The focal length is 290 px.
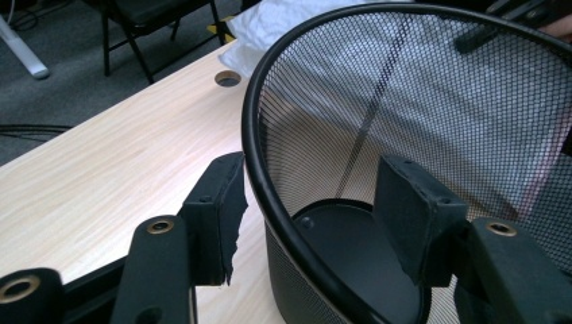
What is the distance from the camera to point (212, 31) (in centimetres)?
171.5

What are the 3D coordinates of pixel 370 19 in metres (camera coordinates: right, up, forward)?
(0.060, 0.099, 0.203)

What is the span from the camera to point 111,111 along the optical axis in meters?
0.486

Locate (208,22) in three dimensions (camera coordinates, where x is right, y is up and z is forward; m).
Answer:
(-0.470, 0.859, 1.797)

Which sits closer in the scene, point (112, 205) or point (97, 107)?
point (112, 205)

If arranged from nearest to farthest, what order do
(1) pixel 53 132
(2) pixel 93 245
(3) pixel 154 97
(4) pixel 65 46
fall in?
(2) pixel 93 245, (3) pixel 154 97, (1) pixel 53 132, (4) pixel 65 46

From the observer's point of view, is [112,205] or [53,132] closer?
[112,205]

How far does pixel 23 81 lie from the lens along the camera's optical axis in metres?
1.396

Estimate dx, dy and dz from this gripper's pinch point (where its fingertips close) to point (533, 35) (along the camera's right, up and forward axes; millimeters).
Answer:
(151, 88, 76)

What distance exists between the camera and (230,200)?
0.273 ft

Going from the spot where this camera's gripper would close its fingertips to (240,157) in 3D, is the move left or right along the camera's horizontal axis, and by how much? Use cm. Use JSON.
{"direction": "left", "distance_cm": 2.6}

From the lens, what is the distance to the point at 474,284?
0.213 feet

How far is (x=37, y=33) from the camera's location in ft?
5.371

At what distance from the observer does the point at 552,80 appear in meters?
0.188

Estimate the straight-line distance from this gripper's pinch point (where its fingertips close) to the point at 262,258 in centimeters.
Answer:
27.2

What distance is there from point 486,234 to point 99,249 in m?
0.404

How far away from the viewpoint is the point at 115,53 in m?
1.561

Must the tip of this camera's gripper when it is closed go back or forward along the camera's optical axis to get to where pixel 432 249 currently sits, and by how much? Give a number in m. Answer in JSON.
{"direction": "back", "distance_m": 0.037}

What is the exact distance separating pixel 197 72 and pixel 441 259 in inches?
22.24

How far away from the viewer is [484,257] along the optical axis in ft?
0.197

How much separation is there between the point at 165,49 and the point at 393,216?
1.783 m

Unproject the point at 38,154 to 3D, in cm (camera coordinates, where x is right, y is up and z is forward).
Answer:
(-36.1, 1.0, 42.5)

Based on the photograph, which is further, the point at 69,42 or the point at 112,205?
the point at 69,42

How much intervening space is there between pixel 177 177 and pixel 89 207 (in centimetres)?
11.6

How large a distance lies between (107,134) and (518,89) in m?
0.509

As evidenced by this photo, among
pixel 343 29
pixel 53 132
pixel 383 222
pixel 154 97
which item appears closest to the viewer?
pixel 383 222

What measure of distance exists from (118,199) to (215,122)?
0.609 feet
